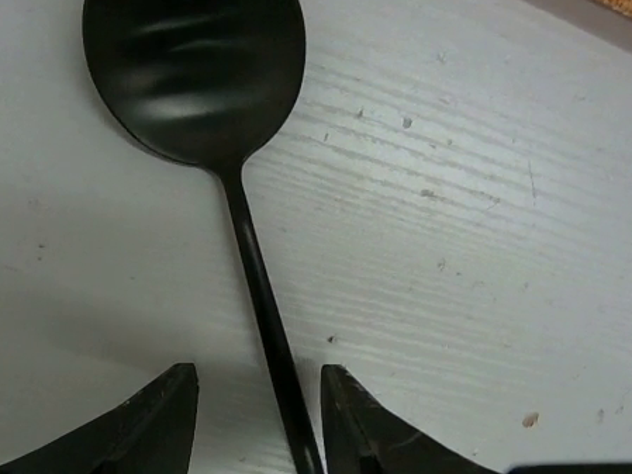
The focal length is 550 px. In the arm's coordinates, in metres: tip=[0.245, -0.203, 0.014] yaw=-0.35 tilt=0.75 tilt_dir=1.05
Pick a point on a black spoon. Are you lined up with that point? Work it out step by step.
Black spoon: at (194, 54)
Where the gripper would land if lowered vertically: (264, 371)
Offset right in the image ≈ -0.017 m
Offset up in the image ≈ 0.080 m
Image right, in the arm's axes = (cos(yaw), sin(yaw)) = (cos(-0.35), sin(-0.35)) = (0.939, -0.343)
Image up, in the arm's axes = (-sin(yaw), cos(yaw)) = (0.343, 0.939)
Move = offset right · image right + offset up · image up = -0.017 · (0.939, -0.343) + 0.080 · (0.343, 0.939) = (0.011, 0.081) m
Target = tip + move = (0.245, -0.203) + (0.011, 0.081) = (0.256, -0.122) m
Length of the move = √(0.011² + 0.081²) = 0.082 m
Lined up (within 0.02 m)? 0.082 ≥ 0.02, so no
